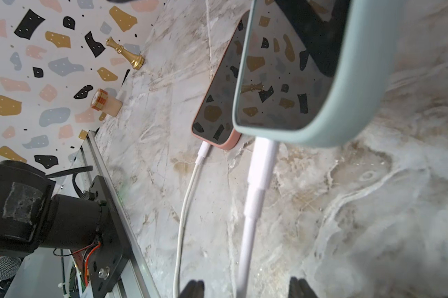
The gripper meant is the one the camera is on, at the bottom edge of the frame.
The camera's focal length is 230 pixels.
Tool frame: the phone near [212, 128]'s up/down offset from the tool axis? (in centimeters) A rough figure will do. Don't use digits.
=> Up: one centimetre.
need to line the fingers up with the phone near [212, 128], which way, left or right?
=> Left.
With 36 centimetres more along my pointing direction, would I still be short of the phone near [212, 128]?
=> No.
